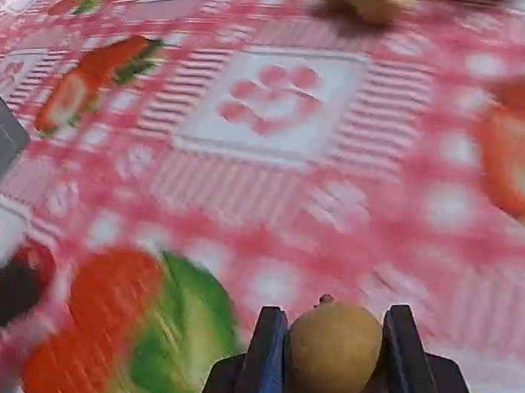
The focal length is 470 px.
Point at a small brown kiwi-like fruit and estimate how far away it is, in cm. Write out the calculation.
Pixel: (337, 338)
Endpoints: (289, 341), (377, 363)
Apparent span = √((377 − 289)² + (363 − 341)²) = 91 px
Actual span ≈ 2.2 cm
Depth = focal length × actual span ÷ apparent span = 470 × 2.2 ÷ 91 = 11.4 cm
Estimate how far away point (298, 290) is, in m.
0.14
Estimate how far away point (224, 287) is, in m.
0.15
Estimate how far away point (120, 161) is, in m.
0.20
